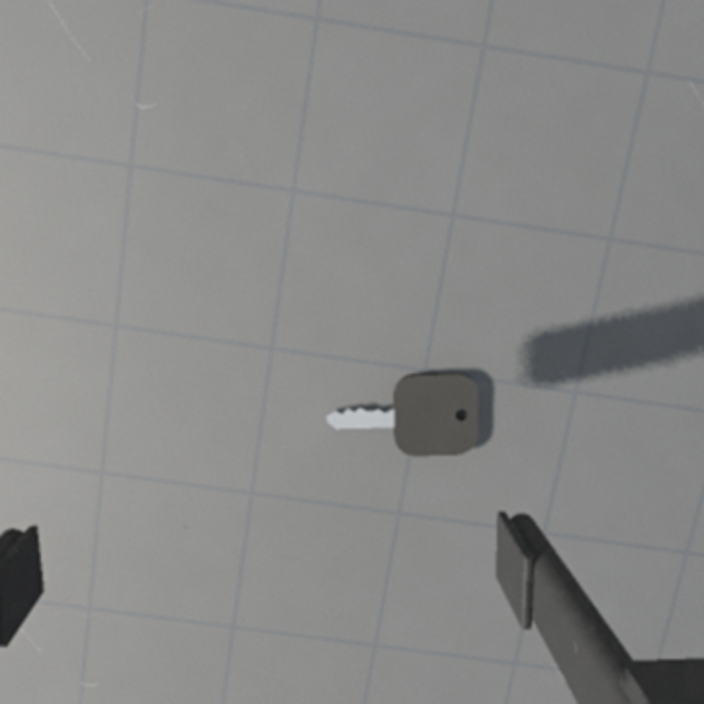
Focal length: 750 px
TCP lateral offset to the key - 0.046 metres right
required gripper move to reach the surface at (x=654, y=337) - 0.120 metres right, then 0.035 metres up, then 0.075 metres forward
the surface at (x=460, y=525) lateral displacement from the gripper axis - 0.060 metres right
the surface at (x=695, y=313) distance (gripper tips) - 0.157 metres
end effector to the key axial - 0.073 metres
